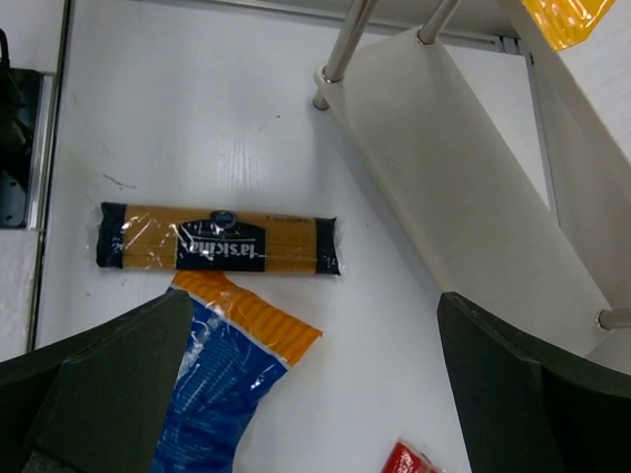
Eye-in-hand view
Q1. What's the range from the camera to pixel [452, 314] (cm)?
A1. 13cm

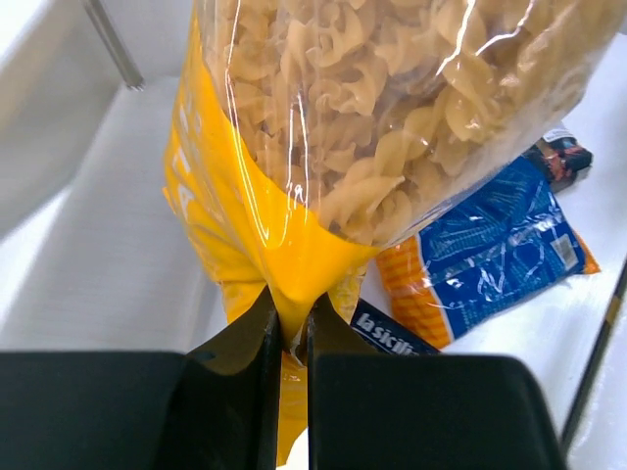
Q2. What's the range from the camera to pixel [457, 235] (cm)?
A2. 44cm

